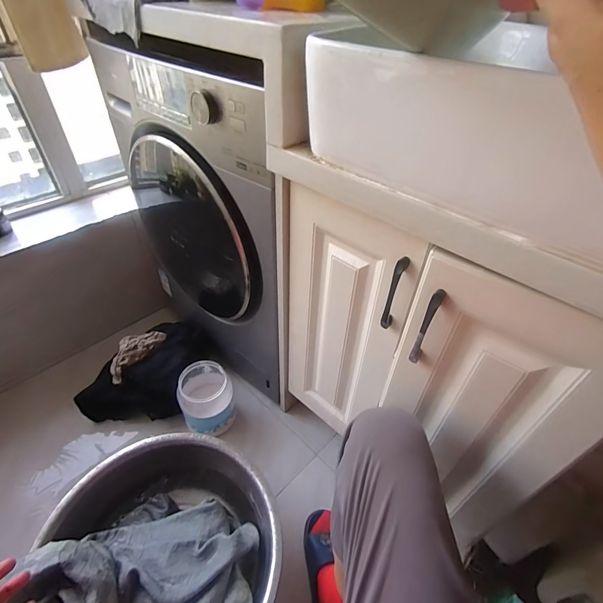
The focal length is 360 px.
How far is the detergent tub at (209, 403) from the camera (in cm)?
96.6
